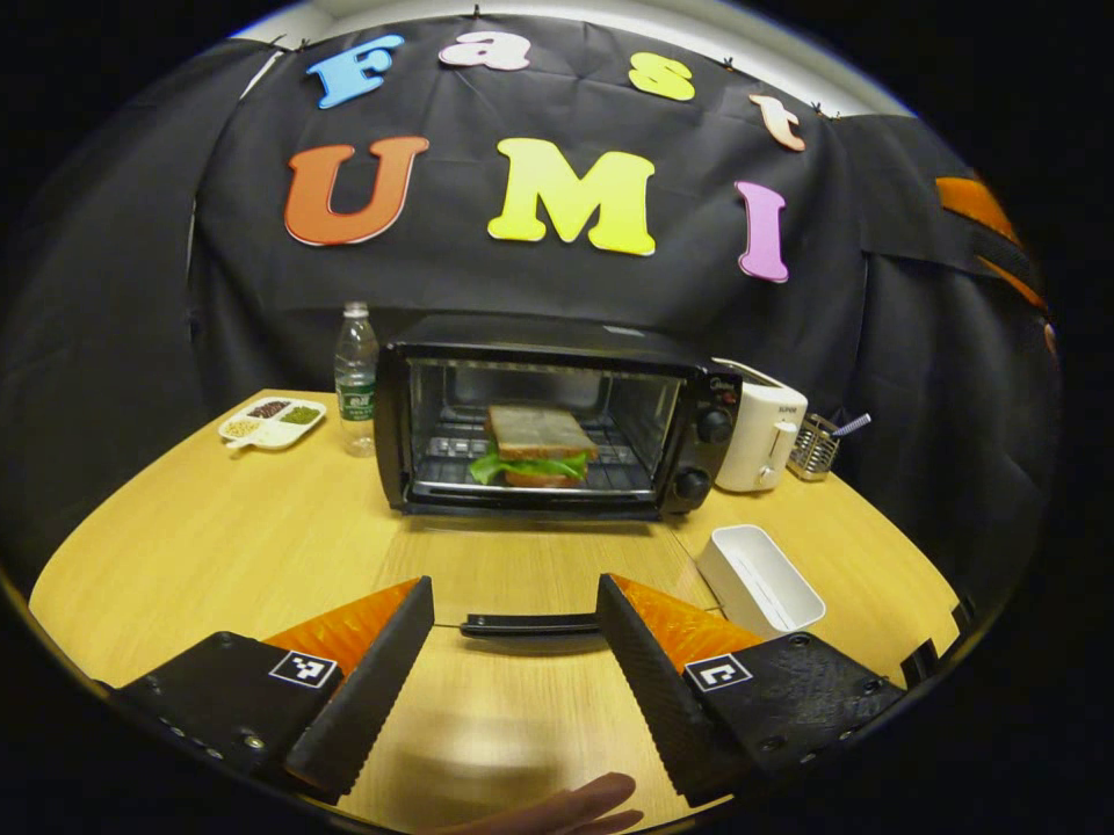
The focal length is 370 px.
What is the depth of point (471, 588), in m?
0.277
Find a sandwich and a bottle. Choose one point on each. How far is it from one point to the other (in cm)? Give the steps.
Sandwich: at (541, 448), depth ≈ 34.7 cm
Bottle: at (355, 363), depth ≈ 40.6 cm
Gap in the image plane ≈ 24.3 cm
Depth gap = 40.6 - 34.7 = 5.9 cm
Total distance = √(gap in the image plane² + depth gap²) = √(24.3² + 5.9²) = 25.0 cm
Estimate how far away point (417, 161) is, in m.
0.529
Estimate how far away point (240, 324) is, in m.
0.597
